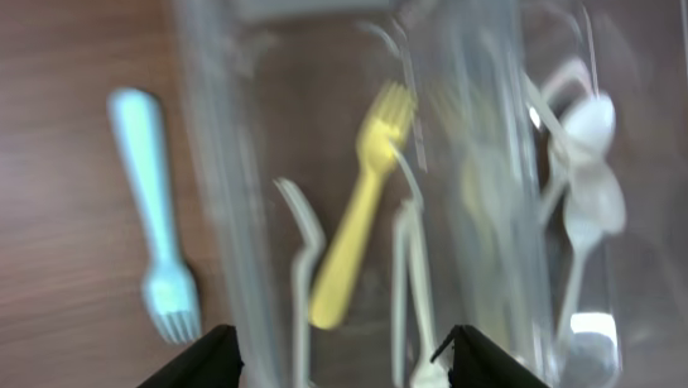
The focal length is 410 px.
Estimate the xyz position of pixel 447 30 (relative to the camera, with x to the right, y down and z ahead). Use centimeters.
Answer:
(7.0, -11.0, 27.7)

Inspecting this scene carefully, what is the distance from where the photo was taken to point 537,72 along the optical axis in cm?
28.9

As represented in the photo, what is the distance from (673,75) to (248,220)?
33.1cm

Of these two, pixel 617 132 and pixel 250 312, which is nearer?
pixel 250 312

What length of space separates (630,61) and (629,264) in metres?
0.15

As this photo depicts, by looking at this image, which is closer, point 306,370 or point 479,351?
point 479,351

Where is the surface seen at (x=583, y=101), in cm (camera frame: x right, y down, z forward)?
(17.4, -6.7, 29.5)

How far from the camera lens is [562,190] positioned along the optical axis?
296mm

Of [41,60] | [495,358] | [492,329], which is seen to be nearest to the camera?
[495,358]

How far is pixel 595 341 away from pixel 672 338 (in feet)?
0.22

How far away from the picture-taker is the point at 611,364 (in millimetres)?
309

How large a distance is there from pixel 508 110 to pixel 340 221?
141 mm

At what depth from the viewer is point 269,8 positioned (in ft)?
0.86

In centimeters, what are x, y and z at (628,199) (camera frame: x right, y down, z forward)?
(21.4, 0.4, 30.4)

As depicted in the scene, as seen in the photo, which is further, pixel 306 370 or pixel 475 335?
pixel 306 370

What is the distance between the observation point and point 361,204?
10.80 inches

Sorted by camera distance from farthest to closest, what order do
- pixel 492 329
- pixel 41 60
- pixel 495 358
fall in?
pixel 492 329, pixel 41 60, pixel 495 358

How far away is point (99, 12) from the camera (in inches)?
9.75

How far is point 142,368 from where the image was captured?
0.853ft

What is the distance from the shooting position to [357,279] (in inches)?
10.91

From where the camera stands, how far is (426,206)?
281 millimetres

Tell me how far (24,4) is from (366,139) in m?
0.22

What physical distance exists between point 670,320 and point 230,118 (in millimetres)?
365
